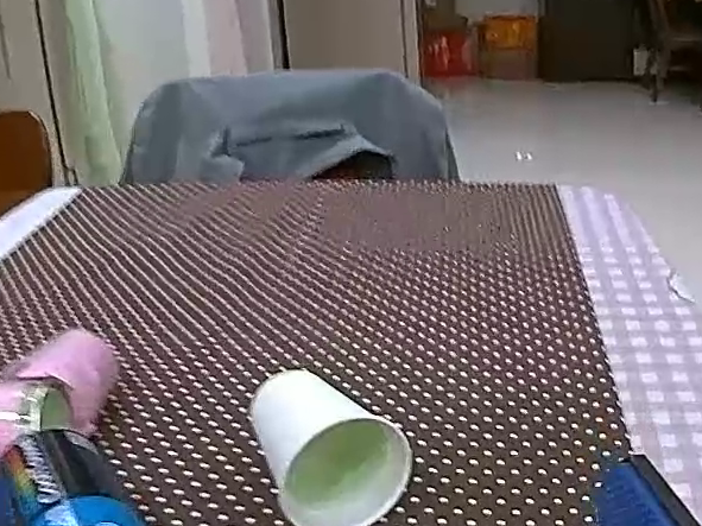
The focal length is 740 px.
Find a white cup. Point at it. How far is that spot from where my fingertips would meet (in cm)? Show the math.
Where the fingertips would meet: pixel (305, 477), depth ≈ 12.9 cm
White cup: pixel (324, 449), depth ≈ 39.4 cm
Forward = object depth − fingertip depth = 39.4 − 12.9 = 26.5 cm
Right of the fingertips ≈ 1.3 cm
Down from the fingertips ≈ 5.9 cm
Distance = √(forward² + right² + down²) = √(26.5² + 1.3² + 5.9²) = 27.2 cm
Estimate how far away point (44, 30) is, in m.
2.593
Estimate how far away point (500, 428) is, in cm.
45.7
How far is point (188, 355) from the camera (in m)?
0.580
